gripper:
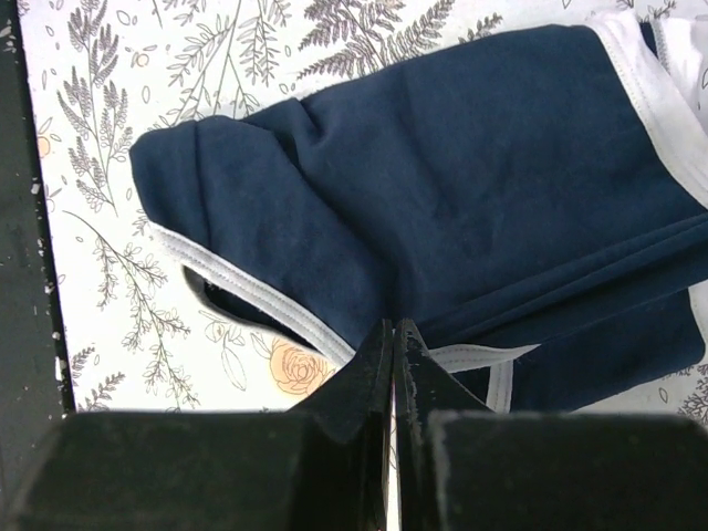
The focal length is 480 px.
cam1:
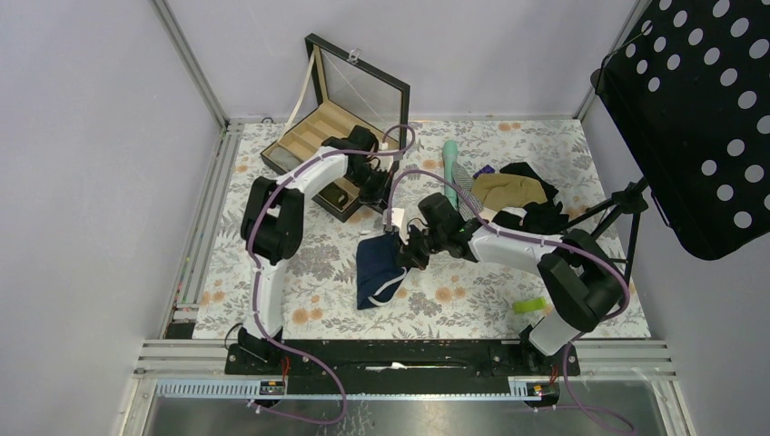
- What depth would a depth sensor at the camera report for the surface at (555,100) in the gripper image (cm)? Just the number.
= 17.2
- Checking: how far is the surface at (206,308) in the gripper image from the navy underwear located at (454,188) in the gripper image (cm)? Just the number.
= 11.8
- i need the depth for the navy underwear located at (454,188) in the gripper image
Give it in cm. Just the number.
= 18.0
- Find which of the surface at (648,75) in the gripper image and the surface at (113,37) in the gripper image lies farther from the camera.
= surface at (113,37) in the gripper image
